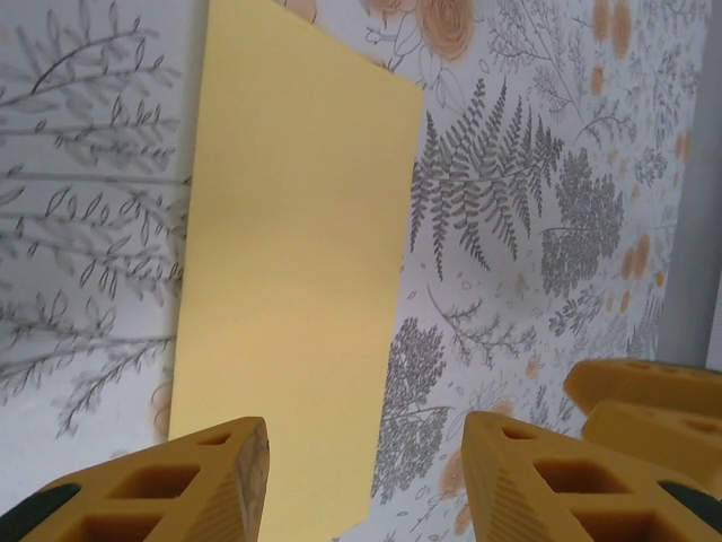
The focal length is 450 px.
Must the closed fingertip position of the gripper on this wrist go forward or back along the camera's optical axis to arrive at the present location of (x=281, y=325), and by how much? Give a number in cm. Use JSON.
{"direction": "forward", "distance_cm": 6.4}

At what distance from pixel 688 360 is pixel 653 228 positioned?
10.20 inches

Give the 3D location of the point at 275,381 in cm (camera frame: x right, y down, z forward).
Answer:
(-2.9, 3.9, 15.9)

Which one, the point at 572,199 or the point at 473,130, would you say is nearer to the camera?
the point at 473,130

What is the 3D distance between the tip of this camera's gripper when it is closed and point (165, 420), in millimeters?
72

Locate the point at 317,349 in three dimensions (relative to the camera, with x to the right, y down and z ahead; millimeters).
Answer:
(-15, 30, 170)

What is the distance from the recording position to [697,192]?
559 millimetres

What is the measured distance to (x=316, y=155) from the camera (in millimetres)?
157

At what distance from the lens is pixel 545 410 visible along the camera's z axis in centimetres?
33.0

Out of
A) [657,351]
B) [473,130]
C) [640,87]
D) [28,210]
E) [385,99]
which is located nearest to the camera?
[28,210]

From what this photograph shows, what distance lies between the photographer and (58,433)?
11.4cm

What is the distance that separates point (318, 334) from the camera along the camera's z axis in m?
0.17

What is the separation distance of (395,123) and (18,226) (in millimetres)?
132

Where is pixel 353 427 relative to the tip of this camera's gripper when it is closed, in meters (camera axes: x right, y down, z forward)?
(-0.003, 0.032, 0.097)

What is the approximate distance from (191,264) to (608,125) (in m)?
0.33

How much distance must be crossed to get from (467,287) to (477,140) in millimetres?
75

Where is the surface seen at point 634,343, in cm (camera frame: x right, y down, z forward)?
(29.5, 7.7, 46.6)

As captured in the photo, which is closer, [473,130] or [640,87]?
[473,130]

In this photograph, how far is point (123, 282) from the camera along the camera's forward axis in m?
0.12

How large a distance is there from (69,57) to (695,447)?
0.612ft

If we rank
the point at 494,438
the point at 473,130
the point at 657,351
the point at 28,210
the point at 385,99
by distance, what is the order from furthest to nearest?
the point at 657,351, the point at 473,130, the point at 385,99, the point at 28,210, the point at 494,438

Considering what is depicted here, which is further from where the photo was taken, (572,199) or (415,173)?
(572,199)

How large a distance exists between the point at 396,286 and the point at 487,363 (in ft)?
0.33

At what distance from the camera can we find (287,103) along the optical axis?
0.15 m

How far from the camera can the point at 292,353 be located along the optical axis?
0.16m

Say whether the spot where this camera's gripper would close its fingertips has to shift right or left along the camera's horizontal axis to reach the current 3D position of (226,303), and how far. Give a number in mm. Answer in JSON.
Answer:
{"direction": "left", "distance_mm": 43}

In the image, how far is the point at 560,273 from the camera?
1.025 feet
